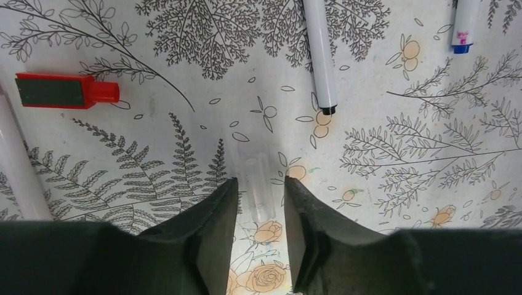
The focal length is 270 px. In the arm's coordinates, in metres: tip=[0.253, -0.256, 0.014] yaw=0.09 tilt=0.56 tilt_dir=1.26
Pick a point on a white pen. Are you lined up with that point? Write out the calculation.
White pen: at (317, 48)
Where the gripper would land: (256, 180)
Gap right in the picture ≈ 0.029 m
Gap up in the picture ≈ 0.071 m
Picture right, in the arm's axes = (cos(yaw), sin(yaw)) = (cos(0.09), sin(0.09)) = (0.996, 0.090)
Picture up, in the arm's axes = (-sin(yaw), cos(yaw)) = (-0.090, 0.996)
Move = gap right * picture right + gap up * picture up = 0.029 * (0.996, 0.090) + 0.071 * (-0.090, 0.996) = (0.022, 0.073) m
Goal = tip + move = (0.253, -0.256) + (0.022, 0.073) = (0.275, -0.183) m
Distance to move = sqrt(0.022^2 + 0.073^2) = 0.076 m
Lined up (within 0.02 m)? 0.076 >= 0.02, so no
